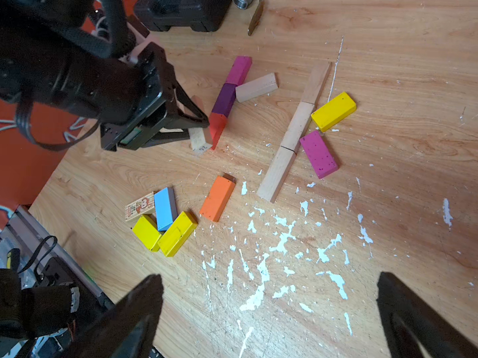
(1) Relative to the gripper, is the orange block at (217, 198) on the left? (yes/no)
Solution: yes
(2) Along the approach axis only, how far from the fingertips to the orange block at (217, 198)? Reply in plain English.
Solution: About 216 mm, forward only.
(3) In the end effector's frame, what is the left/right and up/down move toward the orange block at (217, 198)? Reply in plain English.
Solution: Move 83 mm left and 115 mm down.
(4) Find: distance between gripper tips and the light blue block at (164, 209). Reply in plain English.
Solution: Distance is 322 mm.
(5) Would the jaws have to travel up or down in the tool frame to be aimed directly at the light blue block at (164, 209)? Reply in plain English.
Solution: Move the gripper down.
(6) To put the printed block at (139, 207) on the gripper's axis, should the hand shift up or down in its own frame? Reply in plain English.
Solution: You'd move down.
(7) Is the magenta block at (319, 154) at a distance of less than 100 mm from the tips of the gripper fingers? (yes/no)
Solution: no
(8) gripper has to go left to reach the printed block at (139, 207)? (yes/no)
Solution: yes
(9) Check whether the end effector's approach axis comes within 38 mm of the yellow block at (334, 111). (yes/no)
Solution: no
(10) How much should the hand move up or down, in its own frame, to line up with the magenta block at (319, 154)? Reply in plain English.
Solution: The gripper should go 47 mm down.
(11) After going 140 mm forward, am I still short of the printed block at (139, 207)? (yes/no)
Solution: yes
